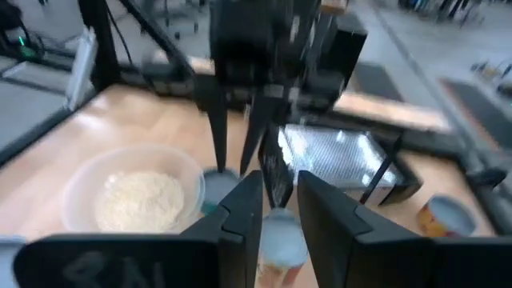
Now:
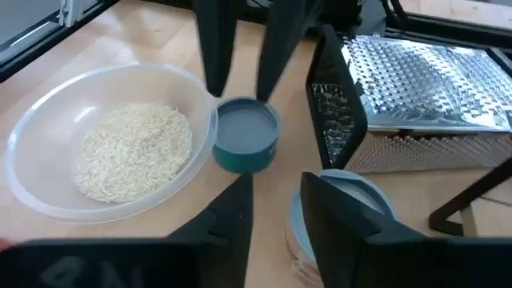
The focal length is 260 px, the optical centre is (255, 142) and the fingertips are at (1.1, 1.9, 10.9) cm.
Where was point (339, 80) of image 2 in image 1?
[275, 152]
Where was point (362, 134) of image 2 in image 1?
[291, 187]
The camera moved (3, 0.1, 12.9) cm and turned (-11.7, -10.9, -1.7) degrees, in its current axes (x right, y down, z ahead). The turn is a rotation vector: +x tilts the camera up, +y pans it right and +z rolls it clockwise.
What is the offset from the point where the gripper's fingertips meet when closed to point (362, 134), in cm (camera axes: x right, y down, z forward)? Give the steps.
In image 1: (291, 187)
Lens distortion: small, but there's too little parallax to triangulate reliably
Depth ≈ 17.4 cm
Right of the camera = (x - centre x) * depth / focal length = (362 - 255) * 17.4 / 260 = 7.2 cm
Down from the camera = (y - centre y) * depth / focal length = (134 - 142) * 17.4 / 260 = -0.5 cm
Offset = (right, down, depth) - fingertips = (7.2, -0.5, 17.4) - (1.1, 1.9, 10.9) = (6.1, -2.4, 6.5) cm
Between the fingers? no
